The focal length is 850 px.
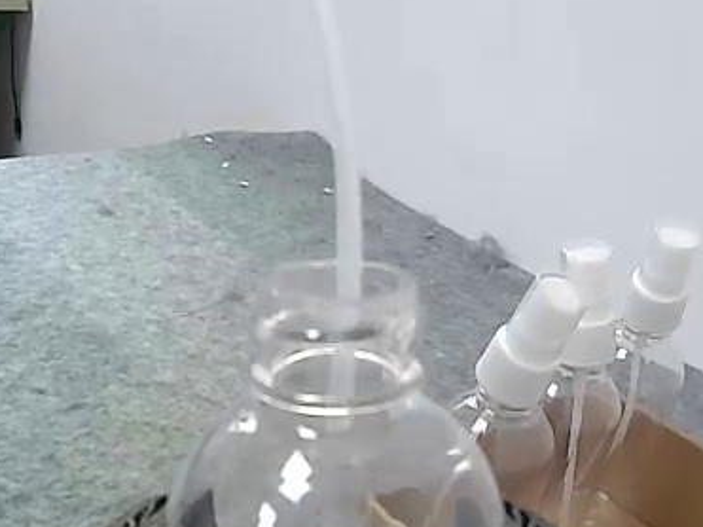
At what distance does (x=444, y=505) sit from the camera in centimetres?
10.3

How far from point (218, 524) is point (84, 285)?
475 mm

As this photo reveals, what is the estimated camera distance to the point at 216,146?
0.85 m

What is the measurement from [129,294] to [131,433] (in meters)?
0.15

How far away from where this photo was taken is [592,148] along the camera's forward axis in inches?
25.50

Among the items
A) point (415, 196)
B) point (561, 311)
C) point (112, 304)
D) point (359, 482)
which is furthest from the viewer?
point (415, 196)

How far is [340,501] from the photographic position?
100 mm

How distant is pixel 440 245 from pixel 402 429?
25.40 inches

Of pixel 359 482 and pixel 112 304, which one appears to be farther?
pixel 112 304

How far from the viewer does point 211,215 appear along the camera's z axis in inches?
27.34

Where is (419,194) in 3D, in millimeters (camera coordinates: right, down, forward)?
(64, -64, 805)

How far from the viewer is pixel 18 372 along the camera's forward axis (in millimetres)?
458

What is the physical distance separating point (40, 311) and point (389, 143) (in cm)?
40.9

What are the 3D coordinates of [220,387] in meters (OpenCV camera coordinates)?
(-0.074, 0.070, 0.478)

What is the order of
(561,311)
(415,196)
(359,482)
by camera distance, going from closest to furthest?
1. (359,482)
2. (561,311)
3. (415,196)

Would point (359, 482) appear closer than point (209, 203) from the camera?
Yes

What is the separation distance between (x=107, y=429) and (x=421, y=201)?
1.459 feet

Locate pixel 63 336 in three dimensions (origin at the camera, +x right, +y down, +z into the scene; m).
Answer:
(-0.165, 0.042, 0.494)

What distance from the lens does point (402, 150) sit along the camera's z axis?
0.81 m

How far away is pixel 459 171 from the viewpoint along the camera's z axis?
2.494 ft

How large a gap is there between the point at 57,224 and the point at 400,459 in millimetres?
571

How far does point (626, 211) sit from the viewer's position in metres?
0.63

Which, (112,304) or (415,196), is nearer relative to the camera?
(112,304)
